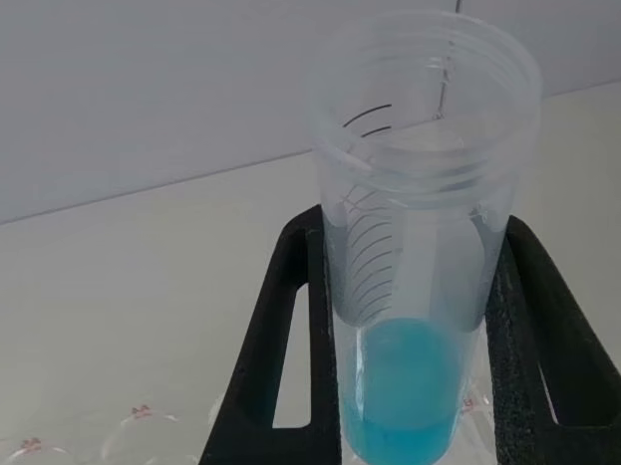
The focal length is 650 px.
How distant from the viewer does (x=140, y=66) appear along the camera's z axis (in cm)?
34.0

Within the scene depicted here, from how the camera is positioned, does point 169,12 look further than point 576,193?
No

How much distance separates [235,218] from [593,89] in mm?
283

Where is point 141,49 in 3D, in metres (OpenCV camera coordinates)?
(-0.085, -0.092, 0.333)

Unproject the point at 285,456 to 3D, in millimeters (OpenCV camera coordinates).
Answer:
(-3, 26, 75)

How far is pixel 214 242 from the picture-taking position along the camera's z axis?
0.38 m

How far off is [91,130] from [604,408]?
13.04 inches

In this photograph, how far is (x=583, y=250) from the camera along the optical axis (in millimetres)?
374

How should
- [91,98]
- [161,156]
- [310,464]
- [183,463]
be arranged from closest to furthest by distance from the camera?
[310,464], [183,463], [91,98], [161,156]

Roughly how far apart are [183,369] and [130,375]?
27mm

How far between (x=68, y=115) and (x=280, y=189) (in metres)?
0.13

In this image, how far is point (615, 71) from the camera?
456 millimetres

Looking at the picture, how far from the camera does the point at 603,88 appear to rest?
47.0 centimetres

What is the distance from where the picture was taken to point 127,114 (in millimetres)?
360

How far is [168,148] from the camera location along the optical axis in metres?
0.39

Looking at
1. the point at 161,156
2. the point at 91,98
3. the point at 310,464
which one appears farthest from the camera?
the point at 161,156

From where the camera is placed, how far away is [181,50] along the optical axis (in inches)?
13.42

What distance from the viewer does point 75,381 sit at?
326 millimetres

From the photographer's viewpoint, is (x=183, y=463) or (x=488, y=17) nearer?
(x=183, y=463)

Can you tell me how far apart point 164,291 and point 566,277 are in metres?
0.23

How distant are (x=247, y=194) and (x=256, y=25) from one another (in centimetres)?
10.7

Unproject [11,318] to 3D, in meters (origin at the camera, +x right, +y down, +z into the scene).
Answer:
(-0.159, 0.046, 0.352)

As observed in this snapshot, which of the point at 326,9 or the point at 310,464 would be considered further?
the point at 326,9
